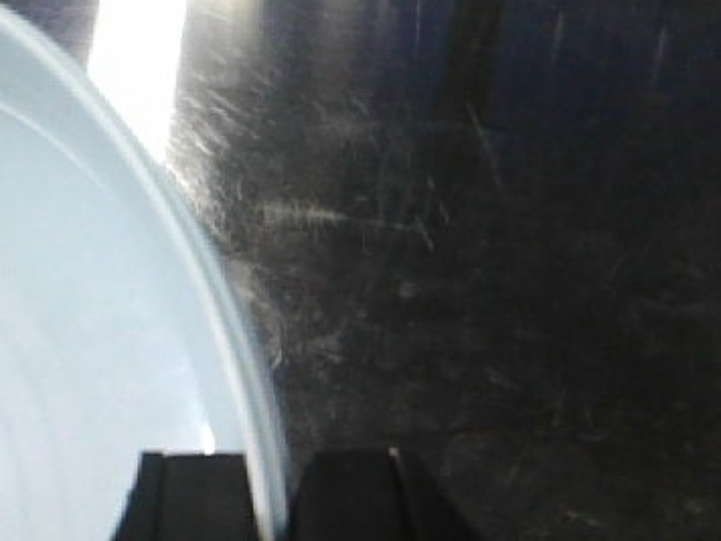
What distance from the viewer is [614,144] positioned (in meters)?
0.416

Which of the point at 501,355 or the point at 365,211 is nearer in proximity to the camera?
the point at 501,355

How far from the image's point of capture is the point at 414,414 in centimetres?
37.0

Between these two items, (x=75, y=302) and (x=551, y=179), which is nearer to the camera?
(x=75, y=302)

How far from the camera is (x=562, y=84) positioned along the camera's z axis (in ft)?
1.430

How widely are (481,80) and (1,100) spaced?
313mm

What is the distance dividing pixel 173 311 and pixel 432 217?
0.275 m

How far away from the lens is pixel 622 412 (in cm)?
36.0

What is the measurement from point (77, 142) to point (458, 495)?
24.0 centimetres

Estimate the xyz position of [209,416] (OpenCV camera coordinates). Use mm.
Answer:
(-21, 20, 140)

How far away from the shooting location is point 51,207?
0.154 m

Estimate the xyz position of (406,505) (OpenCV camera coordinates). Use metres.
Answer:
(0.004, 0.023, 0.100)

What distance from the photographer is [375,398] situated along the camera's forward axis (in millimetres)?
375

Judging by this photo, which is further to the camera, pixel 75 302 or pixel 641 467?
pixel 641 467

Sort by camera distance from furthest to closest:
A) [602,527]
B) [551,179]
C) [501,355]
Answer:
1. [551,179]
2. [501,355]
3. [602,527]

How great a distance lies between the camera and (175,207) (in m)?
0.124

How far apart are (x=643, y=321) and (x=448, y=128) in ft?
0.379

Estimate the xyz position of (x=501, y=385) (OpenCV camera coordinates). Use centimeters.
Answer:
(5.0, 4.1, 37.0)

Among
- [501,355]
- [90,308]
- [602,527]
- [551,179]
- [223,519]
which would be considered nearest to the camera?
[223,519]

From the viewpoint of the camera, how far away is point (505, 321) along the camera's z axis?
1.250ft

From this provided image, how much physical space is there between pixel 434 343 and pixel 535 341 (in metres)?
0.036

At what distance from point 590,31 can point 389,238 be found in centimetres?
13.3

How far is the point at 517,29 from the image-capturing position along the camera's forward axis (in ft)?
1.489
